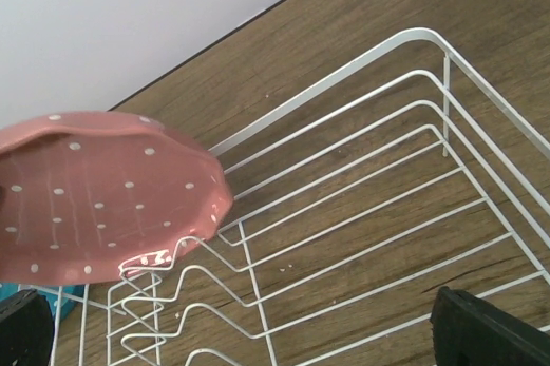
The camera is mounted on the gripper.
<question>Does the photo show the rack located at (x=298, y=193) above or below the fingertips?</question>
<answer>above</answer>
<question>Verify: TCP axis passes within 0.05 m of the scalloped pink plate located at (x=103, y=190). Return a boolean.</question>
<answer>false</answer>
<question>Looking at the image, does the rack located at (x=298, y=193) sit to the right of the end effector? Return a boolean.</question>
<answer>true</answer>
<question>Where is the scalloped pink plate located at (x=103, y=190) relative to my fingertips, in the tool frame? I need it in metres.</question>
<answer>left 0.091, down 0.060, forward 0.171</answer>
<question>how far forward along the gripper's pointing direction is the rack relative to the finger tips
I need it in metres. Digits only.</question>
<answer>0.289</answer>
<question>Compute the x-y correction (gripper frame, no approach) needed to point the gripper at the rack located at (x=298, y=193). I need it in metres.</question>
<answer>right 0.058, down 0.126</answer>
